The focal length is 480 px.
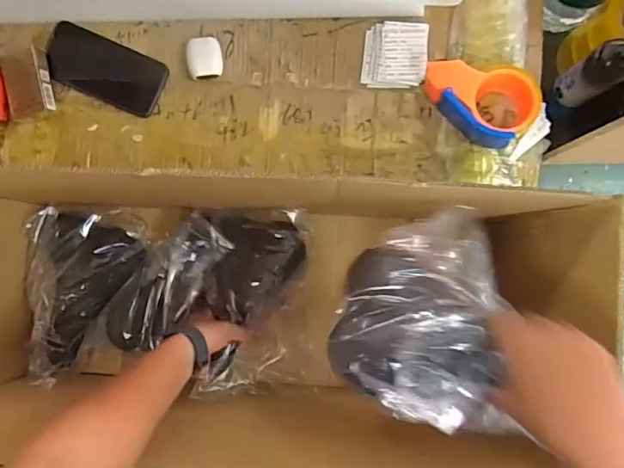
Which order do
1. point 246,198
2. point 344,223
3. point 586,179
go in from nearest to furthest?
point 246,198
point 586,179
point 344,223

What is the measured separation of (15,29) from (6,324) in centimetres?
43.2

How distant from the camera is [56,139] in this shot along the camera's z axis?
2.173ft

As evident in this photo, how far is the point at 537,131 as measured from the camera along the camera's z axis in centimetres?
63.7

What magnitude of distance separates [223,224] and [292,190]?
0.231 meters

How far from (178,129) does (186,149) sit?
3.0 centimetres

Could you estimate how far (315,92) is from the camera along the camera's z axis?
666 mm

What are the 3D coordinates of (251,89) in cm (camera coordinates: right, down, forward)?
(-8.4, -19.9, 66.5)

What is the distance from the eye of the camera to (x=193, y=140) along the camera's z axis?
2.180ft

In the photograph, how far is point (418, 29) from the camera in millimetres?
652

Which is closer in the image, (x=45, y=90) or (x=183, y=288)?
(x=45, y=90)

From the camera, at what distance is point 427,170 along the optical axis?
0.647 meters

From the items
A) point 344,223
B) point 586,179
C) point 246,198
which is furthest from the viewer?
point 344,223

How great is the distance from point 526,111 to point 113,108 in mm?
550

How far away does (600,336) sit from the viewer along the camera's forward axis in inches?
19.89

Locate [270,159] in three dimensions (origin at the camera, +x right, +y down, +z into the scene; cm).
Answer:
(-5.7, -10.1, 65.4)

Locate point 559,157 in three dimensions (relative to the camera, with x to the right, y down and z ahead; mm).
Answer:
(350, -108, 677)

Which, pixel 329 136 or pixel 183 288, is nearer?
pixel 329 136

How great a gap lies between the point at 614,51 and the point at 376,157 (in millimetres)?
306

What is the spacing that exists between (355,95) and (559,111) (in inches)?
12.28

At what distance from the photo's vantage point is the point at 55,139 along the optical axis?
0.662 metres

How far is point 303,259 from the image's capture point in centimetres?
76.6
